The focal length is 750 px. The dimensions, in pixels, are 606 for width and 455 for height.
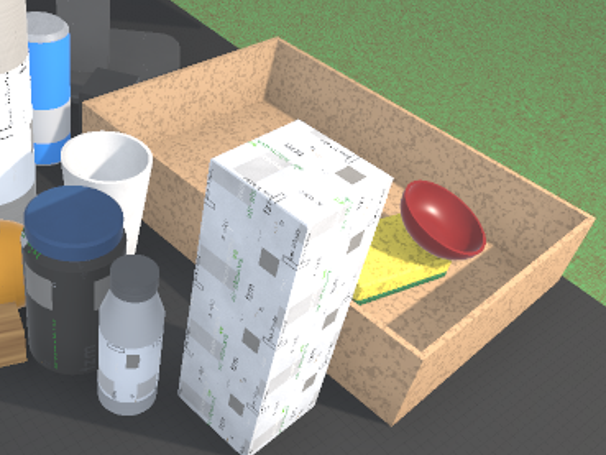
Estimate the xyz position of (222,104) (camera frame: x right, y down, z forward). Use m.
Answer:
(-0.088, -0.134, 0.817)

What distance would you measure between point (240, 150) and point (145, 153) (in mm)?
185

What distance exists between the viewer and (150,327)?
0.46m

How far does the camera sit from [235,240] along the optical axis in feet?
1.36

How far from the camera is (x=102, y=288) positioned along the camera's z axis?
0.47 m

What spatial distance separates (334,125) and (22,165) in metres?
0.35

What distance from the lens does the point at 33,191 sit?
0.62 m

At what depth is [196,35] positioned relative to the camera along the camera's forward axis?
97.3cm

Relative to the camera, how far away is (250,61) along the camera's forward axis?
81.5cm

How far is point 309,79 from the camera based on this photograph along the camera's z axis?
823 mm

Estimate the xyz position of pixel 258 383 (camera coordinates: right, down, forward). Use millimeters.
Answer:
(-27, 95, 453)

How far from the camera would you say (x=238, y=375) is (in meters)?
0.46

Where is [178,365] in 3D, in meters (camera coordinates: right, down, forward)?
(-0.094, 0.103, 0.550)

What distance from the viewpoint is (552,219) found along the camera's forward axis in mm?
696

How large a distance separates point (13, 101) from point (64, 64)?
11.7 centimetres

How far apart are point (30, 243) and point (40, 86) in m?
0.24
